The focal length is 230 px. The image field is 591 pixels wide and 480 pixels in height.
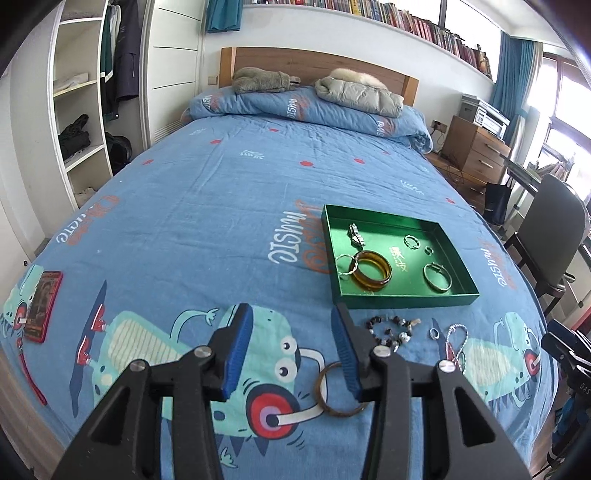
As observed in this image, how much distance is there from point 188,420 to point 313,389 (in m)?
0.232

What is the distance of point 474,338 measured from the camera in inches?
11.20

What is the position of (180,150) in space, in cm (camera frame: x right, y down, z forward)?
(-41.9, -36.8, 71.4)

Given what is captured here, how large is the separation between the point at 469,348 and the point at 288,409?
313 millimetres

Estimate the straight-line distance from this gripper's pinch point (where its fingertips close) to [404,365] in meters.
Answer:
0.076

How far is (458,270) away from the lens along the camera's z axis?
15.22 inches

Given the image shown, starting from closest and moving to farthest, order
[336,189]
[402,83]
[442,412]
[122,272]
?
[442,412]
[122,272]
[336,189]
[402,83]

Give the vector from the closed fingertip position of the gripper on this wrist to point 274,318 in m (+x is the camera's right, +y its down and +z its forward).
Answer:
(-0.024, 0.059, 0.165)

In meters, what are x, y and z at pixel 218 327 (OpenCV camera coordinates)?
(-0.098, 0.104, 0.277)

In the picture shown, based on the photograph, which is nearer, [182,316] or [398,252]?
[182,316]

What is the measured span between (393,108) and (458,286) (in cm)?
119.8

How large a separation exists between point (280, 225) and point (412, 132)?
4.193 ft

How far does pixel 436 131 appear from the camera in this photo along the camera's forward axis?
151.7 centimetres

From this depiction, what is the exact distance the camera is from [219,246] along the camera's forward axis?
1.232ft

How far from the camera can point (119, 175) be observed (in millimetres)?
575

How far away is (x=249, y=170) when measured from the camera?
1.969 ft

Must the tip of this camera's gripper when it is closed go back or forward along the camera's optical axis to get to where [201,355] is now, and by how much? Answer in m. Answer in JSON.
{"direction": "back", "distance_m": 0.058}

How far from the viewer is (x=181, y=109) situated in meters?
1.347

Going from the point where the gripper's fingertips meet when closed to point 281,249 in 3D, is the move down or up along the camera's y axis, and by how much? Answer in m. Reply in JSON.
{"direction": "up", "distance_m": 0.034}

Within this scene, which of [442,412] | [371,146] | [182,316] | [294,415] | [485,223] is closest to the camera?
[442,412]

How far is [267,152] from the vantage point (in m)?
0.721

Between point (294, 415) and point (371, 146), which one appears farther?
point (371, 146)

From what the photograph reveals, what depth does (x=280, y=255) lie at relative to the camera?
0.375 m

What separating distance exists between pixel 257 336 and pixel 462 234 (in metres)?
0.622

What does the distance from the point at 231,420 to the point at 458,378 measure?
23.9 cm

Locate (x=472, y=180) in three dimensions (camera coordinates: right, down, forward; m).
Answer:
(1.492, -0.571, 1.380)

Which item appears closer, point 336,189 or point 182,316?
point 182,316
